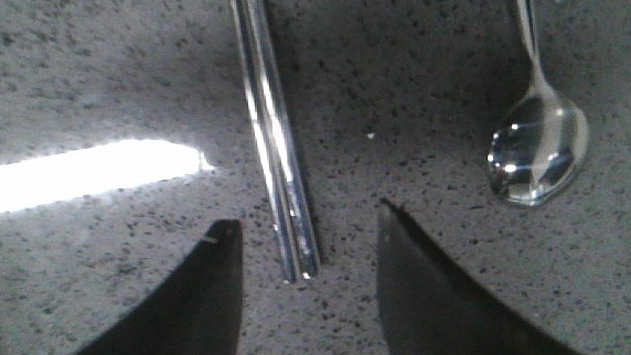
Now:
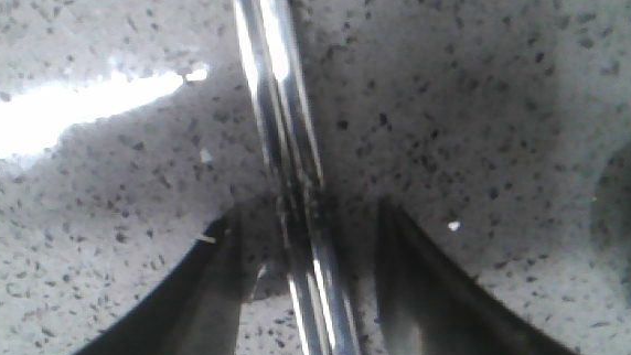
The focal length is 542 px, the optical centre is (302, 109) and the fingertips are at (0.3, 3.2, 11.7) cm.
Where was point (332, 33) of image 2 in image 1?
[288, 10]
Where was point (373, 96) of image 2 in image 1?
[314, 49]
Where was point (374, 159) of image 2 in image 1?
[316, 90]
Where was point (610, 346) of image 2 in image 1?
[486, 224]
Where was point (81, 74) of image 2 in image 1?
[133, 37]
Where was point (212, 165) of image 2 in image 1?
[213, 96]
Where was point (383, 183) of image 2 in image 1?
[323, 107]
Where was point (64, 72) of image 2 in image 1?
[123, 36]
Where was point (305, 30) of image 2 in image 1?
[271, 8]
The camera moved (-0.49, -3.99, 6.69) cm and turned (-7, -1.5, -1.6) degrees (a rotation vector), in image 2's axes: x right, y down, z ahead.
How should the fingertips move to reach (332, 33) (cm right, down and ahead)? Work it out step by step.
Same point in image 1: (288, 10)
Lens distortion: small
Corrected for the turn = (288, 10) rotated by (7, 1.5, 1.6) degrees = (306, -60)
Disparity in y = -60 - 33 = -93 px
Pixels from centre = -60 - 109 = -169 px
Depth = (focal length × move down - pixels from centre × move ahead) / disparity = (542 × (-3.99) - (-169) × 6.69) / (-93) = (-2162.58 - (-1130.61)) / (-93) = -1031.97 / (-93) = 11.1 cm
Right of the camera = (x - centre x) × depth / focal length = (332 - 302) × 11.1 / 542 = 0.6 cm
Down from the camera = (y - centre y) × depth / focal length = (33 - 109) × 11.1 / 542 = -1.6 cm
From the fingertips = (right, down, depth) - fingertips = (0.6, -1.6, 11.1) - (0.3, 3.2, 11.7) = (0.3, -4.8, -0.6) cm
Between the fingers? no
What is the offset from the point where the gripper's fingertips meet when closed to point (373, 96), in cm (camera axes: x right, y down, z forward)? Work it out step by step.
Same point in image 1: (314, 49)
Lens distortion: small
Corrected for the turn = (314, 49) rotated by (7, 1.5, 1.6) degrees = (331, -19)
Disparity in y = -19 - 96 = -115 px
Pixels from centre = -19 - 109 = -128 px
Depth = (focal length × move down - pixels from centre × move ahead) / disparity = (542 × (-3.99) - (-128) × 6.69) / (-115) = (-2162.58 - (-856.32)) / (-115) = -1306.26 / (-115) = 11.4 cm
Right of the camera = (x - centre x) × depth / focal length = (373 - 302) × 11.4 / 542 = 1.5 cm
Down from the camera = (y - centre y) × depth / focal length = (96 - 109) × 11.4 / 542 = -0.3 cm
From the fingertips = (right, down, depth) - fingertips = (1.5, -0.3, 11.4) - (0.3, 3.2, 11.7) = (1.2, -3.5, -0.3) cm
Between the fingers? no
